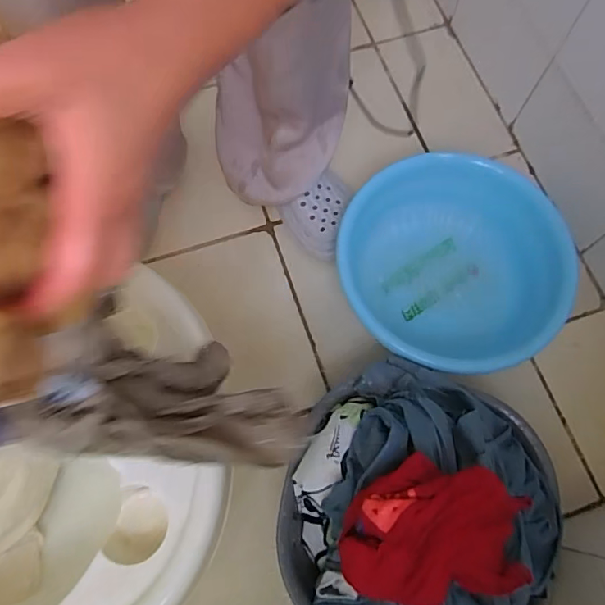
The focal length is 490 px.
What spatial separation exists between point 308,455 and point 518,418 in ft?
0.864

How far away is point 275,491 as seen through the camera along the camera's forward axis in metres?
0.666

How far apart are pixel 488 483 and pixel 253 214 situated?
54.2cm

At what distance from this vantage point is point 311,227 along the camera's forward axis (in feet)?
2.442

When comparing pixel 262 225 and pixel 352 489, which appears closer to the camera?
pixel 352 489

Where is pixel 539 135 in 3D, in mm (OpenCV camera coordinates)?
(373, -263, 780)

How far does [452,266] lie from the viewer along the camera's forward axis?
2.484ft

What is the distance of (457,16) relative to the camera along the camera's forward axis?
0.893m

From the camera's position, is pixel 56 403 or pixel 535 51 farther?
pixel 535 51

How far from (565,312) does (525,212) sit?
162 mm

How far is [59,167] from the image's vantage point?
200 mm

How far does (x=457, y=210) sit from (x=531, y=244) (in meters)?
0.121

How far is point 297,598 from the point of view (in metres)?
0.541

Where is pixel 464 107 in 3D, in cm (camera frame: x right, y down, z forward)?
(30.2, -36.3, 92.1)

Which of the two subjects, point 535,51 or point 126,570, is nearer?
point 126,570

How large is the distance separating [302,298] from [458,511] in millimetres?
432

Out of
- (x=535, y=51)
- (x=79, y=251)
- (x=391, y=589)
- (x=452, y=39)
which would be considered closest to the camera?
(x=79, y=251)

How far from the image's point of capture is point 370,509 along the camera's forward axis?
1.380 ft

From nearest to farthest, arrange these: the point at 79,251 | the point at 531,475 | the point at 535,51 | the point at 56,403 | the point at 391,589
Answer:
the point at 79,251 < the point at 56,403 < the point at 391,589 < the point at 531,475 < the point at 535,51

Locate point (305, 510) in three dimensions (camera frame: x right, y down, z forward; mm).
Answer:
(3, 243, 578)

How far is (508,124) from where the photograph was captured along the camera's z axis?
85.0 cm

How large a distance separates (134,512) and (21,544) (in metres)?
0.200

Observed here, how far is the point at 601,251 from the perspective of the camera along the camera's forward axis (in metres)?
0.746
